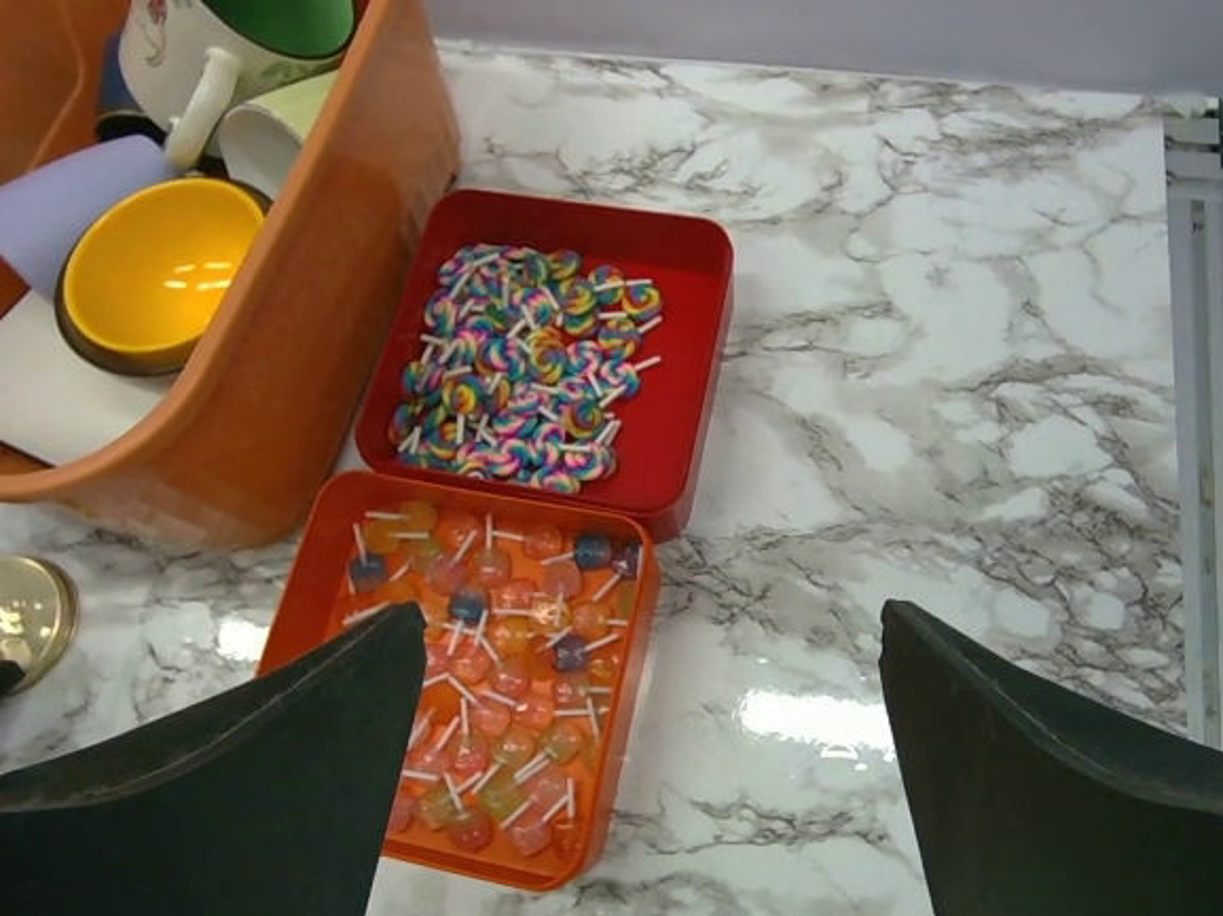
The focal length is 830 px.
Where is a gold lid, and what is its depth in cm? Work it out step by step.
Location: (39, 608)
Edge pixels: (39, 561), (39, 680)
Span in pixels = 680 - 561 = 119 px
Real span ≈ 7.1 cm
Depth = focal length * real span / span in pixels = 830 * 7.1 / 119 = 49.5 cm
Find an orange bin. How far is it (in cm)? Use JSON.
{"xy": [223, 466], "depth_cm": 39.3}
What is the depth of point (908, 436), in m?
0.494
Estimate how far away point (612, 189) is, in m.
0.564
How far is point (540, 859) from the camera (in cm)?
42.6
